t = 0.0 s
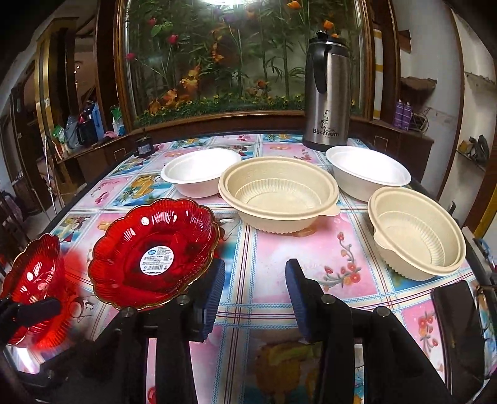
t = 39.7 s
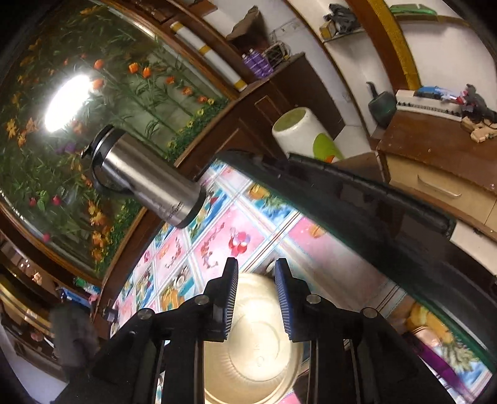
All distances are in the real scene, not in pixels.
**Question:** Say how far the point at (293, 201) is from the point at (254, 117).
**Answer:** ~114 centimeters.

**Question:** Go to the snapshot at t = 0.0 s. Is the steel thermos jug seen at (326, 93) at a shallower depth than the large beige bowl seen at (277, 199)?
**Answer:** No.

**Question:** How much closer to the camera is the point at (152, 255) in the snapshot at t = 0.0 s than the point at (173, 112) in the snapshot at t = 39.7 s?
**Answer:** 87 centimeters.

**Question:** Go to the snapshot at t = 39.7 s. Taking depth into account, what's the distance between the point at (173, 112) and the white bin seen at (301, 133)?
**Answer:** ~85 centimeters.

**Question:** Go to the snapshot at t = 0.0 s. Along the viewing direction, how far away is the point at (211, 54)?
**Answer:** ~92 centimeters.

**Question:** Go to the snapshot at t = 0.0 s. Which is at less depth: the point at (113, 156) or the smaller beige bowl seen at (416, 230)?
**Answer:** The smaller beige bowl seen at (416, 230).

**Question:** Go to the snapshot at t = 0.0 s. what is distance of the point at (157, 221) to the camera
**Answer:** ~23 centimeters.

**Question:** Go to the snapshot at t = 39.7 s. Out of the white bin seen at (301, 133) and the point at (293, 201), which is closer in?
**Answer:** The point at (293, 201).

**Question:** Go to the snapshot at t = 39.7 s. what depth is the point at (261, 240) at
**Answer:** ~26 centimeters.

